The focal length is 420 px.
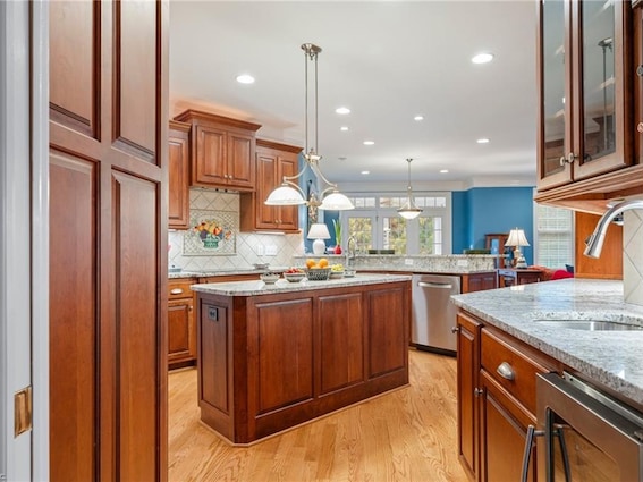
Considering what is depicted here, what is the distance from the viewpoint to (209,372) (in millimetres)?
2711

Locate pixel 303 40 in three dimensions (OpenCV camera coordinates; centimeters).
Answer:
(-13, -144, 300)

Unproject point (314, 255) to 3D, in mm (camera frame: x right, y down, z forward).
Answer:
(-86, 191, 5444)

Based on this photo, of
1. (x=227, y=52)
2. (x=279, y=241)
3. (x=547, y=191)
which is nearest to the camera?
(x=547, y=191)

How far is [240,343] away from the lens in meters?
2.51

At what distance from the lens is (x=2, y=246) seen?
596 millimetres

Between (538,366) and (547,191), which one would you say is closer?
(538,366)

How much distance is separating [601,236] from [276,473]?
1903 millimetres

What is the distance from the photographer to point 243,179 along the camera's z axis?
476 centimetres

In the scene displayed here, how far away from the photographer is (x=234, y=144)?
15.4ft

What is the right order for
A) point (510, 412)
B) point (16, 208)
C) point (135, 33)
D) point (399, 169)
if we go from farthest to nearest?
point (399, 169) > point (510, 412) > point (135, 33) > point (16, 208)

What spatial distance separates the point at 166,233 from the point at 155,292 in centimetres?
19

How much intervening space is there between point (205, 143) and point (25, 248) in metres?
4.02

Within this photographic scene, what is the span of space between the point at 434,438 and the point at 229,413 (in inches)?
50.0

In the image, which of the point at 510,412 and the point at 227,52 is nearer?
the point at 510,412

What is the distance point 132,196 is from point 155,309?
0.36 metres

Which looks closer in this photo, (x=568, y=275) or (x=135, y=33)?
(x=135, y=33)

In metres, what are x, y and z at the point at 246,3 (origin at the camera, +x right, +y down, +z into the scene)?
(-0.45, -1.44, 2.56)

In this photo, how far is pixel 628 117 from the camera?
1.18 m

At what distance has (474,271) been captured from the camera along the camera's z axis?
443 cm

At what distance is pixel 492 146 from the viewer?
6.43 metres

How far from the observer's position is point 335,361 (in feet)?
9.84

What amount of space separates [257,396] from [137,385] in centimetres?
148
